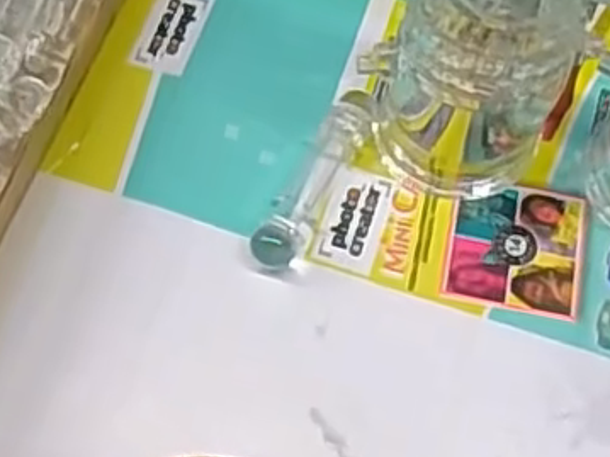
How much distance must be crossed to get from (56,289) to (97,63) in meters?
0.12

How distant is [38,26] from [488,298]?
9.24 inches

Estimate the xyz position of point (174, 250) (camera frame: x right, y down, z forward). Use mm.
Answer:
(-60, 10, 459)

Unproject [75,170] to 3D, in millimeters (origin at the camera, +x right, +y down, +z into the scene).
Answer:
(-107, -27, 468)

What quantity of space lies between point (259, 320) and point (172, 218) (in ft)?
0.21

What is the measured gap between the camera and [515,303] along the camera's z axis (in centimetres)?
45.0

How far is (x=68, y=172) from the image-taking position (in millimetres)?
467

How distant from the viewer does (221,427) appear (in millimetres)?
430

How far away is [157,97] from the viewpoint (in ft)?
1.59

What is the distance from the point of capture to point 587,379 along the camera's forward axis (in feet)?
1.43

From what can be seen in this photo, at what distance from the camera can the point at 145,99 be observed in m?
0.48

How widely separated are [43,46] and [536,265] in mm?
243

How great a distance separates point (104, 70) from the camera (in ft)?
1.61

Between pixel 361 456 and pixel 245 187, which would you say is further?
pixel 245 187

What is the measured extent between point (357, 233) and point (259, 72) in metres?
0.10

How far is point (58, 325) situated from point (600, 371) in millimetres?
238

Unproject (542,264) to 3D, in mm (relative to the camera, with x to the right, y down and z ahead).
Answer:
(108, 16, 457)

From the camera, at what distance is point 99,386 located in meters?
0.44

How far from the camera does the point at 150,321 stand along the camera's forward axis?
447 millimetres
